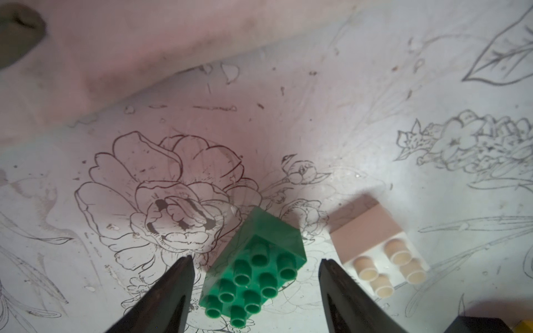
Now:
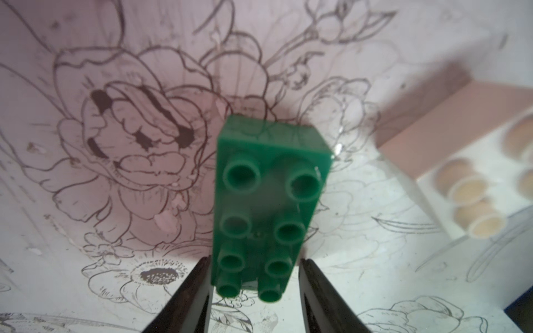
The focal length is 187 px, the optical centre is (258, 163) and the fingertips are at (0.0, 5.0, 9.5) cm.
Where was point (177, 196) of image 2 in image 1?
[200, 256]
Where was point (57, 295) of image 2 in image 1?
[96, 321]
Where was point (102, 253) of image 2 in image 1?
[140, 291]
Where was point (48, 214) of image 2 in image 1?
[108, 264]
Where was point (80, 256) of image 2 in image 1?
[123, 293]
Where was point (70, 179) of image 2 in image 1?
[130, 244]
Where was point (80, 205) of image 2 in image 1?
[132, 260]
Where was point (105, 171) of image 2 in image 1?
[155, 240]
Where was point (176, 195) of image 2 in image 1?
[199, 256]
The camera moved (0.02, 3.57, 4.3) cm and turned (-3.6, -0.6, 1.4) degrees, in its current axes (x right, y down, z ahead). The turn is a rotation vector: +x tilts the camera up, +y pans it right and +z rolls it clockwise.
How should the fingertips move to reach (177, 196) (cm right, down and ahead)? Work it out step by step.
Same point in image 1: (200, 256)
Lens distortion: small, but non-square pixels can throw off triangulation
Estimated depth ≈ 8.1 cm
Right of the camera = (x − centre x) × depth ÷ focal length = (177 − 258) × 8.1 ÷ 187 = -3.5 cm
Down from the camera = (y − centre y) × depth ÷ focal length = (196 − 163) × 8.1 ÷ 187 = 1.4 cm
Offset = (right, down, depth) − fingertips = (-3.5, 1.4, 8.1) − (0.0, 5.0, 9.5) = (-3.5, -3.6, -1.4) cm
Between the fingers? no
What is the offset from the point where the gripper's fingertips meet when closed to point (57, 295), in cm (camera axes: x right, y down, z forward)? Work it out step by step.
Same point in image 1: (96, 321)
Lens distortion: small
With the camera's turn undone = (96, 321) rotated by (3.6, 0.6, -1.4) degrees = (111, 304)
Disparity in x = 111 − 57 = 54 px
Pixels from centre = 111 − 258 = -147 px
Depth = (focal length × move right − pixels from centre × move ahead) ÷ disparity = (187 × 0.02 − (-147) × 4.3) ÷ 54 = (3.74 − (-632.1)) ÷ 54 = 635.84 ÷ 54 = 11.8 cm
Right of the camera ≈ -12.7 cm
Down from the camera ≈ 7.9 cm
Offset = (right, down, depth) − fingertips = (-12.7, 7.9, 11.8) − (0.0, 5.0, 9.5) = (-12.7, 2.9, 2.3) cm
Between the fingers? no
